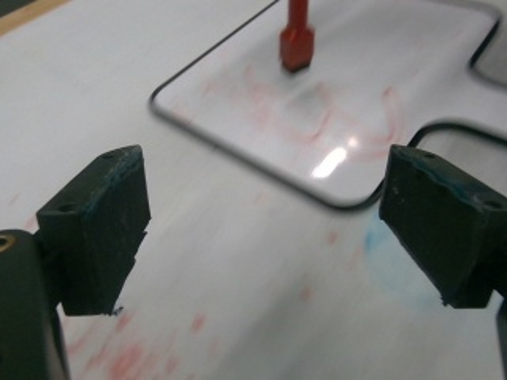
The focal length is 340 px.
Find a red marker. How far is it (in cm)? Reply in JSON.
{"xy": [297, 35], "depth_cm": 18.6}
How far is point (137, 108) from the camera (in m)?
0.229
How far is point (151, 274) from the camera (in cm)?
15.4
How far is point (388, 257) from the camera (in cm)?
14.5
